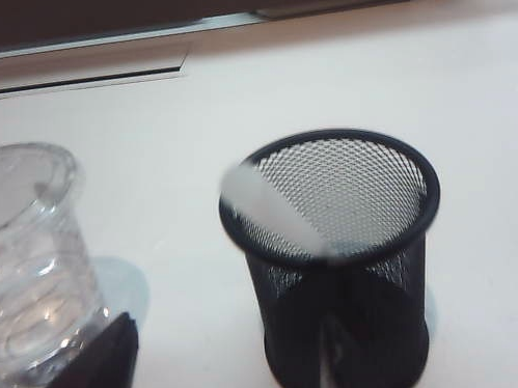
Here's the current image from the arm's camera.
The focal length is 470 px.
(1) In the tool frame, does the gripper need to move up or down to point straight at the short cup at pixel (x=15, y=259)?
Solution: In the gripper's own frame, the vertical direction toward the short cup at pixel (x=15, y=259) is down.
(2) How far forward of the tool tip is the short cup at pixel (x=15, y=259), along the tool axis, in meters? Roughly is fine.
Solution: Ignoring sideways offset, the short cup at pixel (x=15, y=259) is ahead of the fingertips along the gripper's axis by 0.08 meters.
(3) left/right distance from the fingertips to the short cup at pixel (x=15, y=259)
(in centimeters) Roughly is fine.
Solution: Centering the tool tip on the short cup at pixel (x=15, y=259) calls for a sideways translation of 10 centimeters left.
